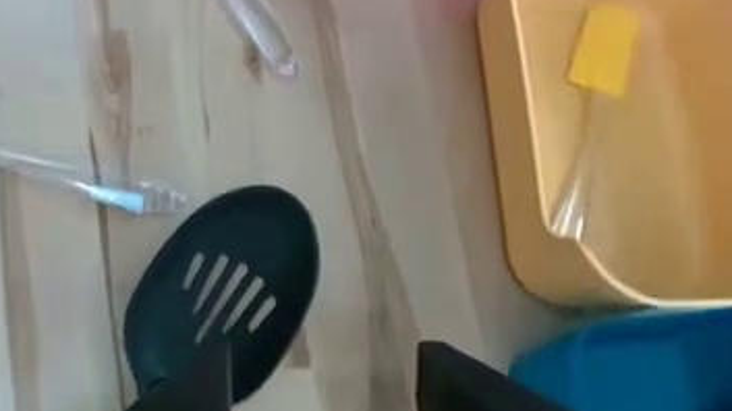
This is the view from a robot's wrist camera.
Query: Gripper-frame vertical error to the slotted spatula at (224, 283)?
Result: 5.9 centimeters down.
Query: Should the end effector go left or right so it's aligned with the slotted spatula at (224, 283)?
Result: left
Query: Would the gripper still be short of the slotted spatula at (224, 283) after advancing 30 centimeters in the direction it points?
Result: Nope.
